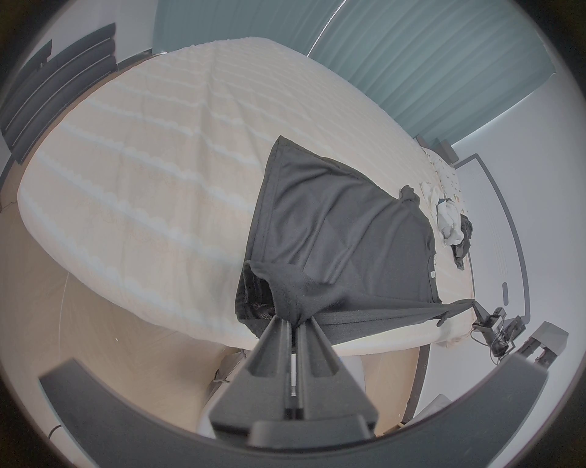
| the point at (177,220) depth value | 0.161 m. |
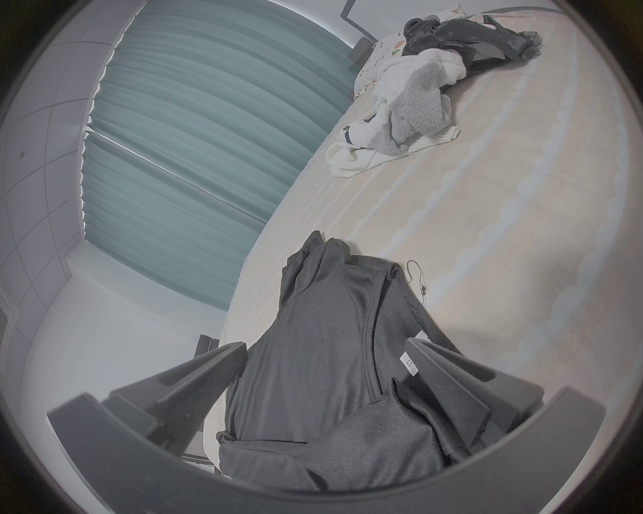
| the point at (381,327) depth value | 0.155 m. |
